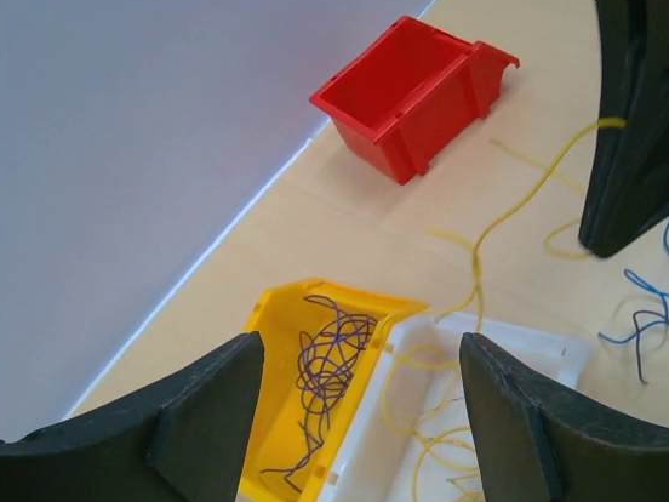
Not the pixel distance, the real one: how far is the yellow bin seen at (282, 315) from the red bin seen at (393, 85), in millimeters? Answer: Around 303 mm.
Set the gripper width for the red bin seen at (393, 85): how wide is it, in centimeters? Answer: Maybe 16.4 cm.
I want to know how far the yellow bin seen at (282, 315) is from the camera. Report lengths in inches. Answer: The yellow bin seen at (282, 315) sits about 15.5 in away.
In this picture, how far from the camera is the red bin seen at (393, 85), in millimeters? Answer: The camera is 533 mm from the red bin seen at (393, 85).
